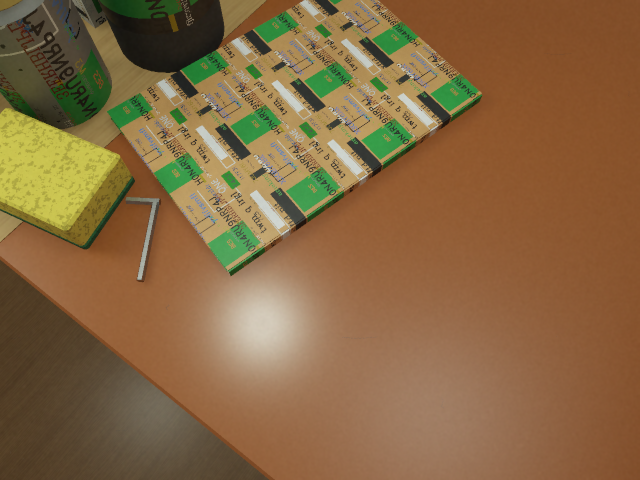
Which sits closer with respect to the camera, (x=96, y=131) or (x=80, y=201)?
(x=80, y=201)

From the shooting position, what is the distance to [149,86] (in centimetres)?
41.0

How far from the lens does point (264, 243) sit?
1.141 ft

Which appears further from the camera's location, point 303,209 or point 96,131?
point 96,131

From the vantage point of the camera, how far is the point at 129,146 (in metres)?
0.389

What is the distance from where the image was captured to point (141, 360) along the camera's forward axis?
12.84 inches

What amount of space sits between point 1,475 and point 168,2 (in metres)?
1.167

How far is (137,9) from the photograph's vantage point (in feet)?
1.174

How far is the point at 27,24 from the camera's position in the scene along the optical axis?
306 mm

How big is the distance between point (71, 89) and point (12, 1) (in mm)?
73

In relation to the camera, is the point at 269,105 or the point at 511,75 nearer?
the point at 269,105

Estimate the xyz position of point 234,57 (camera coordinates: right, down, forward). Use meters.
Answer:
(-0.068, -0.144, 0.411)

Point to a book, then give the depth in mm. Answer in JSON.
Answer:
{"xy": [290, 120], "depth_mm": 387}

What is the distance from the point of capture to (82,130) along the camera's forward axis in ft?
1.289

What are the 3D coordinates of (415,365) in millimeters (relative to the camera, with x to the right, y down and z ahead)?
(60, 79, 327)

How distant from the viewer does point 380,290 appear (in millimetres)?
347

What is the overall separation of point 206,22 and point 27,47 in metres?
0.130

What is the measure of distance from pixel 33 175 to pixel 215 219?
0.392 ft
